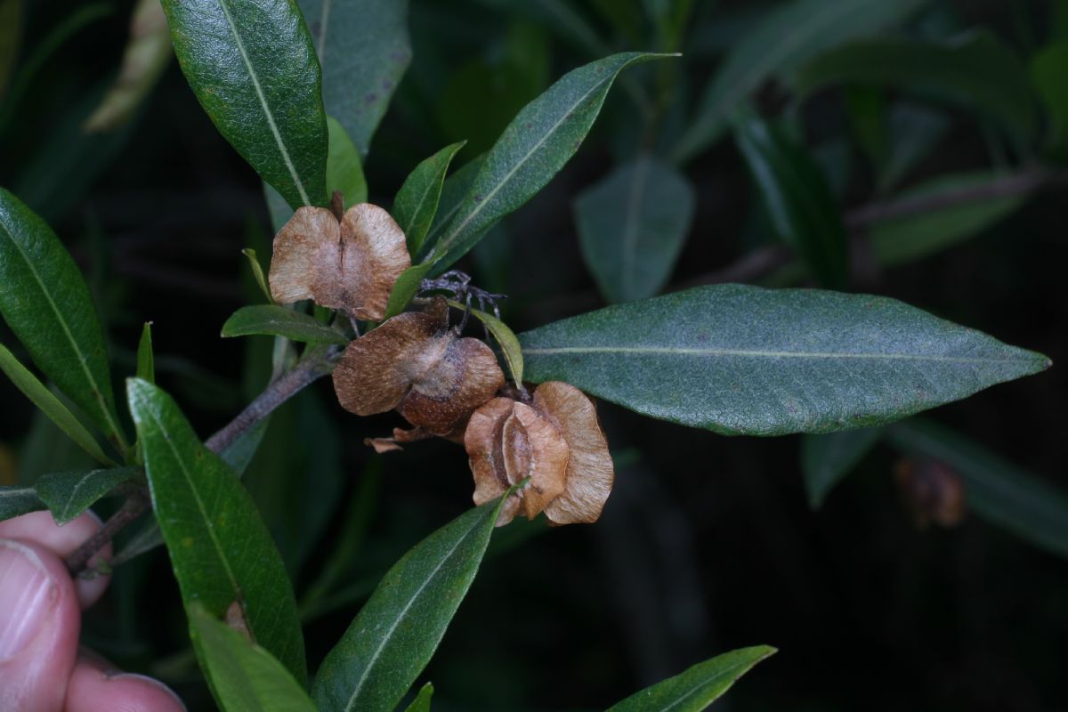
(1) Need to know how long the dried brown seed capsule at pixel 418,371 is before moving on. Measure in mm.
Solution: It's about 21 mm long.
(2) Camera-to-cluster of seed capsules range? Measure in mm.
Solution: Depth: 184 mm.
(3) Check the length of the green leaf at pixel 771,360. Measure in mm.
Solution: Approximately 67 mm.
